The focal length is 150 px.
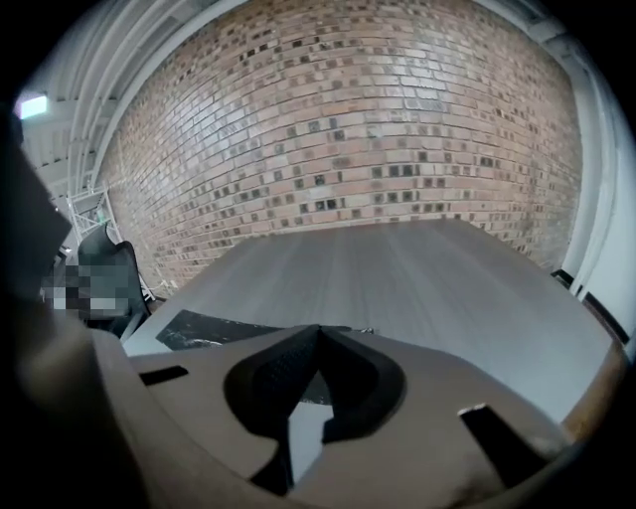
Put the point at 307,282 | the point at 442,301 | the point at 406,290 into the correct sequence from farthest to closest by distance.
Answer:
the point at 307,282 → the point at 406,290 → the point at 442,301

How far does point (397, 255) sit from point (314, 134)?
0.591 m

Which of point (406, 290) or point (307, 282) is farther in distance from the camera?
point (307, 282)

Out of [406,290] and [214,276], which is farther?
[214,276]

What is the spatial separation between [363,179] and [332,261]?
41.8 centimetres

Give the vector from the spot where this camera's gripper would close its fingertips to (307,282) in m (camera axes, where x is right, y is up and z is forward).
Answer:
(-0.020, -0.025, 0.258)

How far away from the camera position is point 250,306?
0.313 m

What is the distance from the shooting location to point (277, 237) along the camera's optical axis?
0.734 metres

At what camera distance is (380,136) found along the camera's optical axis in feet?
1.686

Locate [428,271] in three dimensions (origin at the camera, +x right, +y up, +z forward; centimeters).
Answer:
(26.4, -4.9, 31.1)

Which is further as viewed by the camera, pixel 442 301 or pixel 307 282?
pixel 307 282

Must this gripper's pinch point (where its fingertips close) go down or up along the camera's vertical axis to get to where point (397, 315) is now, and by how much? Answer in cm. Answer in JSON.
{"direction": "down", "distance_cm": 5.9}

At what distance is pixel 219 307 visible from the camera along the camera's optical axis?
32.0 centimetres

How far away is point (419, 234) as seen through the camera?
19.76 inches

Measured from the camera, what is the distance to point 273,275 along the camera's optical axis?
41.9 centimetres

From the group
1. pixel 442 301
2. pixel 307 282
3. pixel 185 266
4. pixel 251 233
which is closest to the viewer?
pixel 442 301

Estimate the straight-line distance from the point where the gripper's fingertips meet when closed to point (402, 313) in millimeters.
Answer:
208

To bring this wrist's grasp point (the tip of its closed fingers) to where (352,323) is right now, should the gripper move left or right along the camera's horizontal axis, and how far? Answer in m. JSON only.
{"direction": "right", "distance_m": 0.064}

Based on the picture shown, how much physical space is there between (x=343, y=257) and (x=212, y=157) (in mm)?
877

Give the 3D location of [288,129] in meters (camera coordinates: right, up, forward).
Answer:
(-0.133, 0.542, 0.553)

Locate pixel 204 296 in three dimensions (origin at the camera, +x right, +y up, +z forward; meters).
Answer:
(-0.334, -0.133, 0.366)

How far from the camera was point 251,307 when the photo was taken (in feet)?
1.015

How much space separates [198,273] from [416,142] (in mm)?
1070

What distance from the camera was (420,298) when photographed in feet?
0.819

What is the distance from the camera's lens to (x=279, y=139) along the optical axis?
57.8cm

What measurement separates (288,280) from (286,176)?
1.676ft

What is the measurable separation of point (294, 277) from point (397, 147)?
0.661 m
